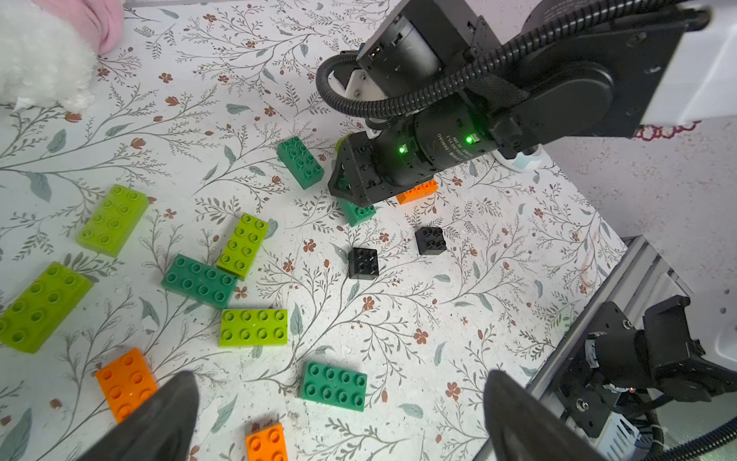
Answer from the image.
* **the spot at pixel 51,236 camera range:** 26.9 centimeters
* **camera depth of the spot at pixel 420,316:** 39.3 centimeters
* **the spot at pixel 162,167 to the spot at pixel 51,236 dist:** 12.0 centimeters
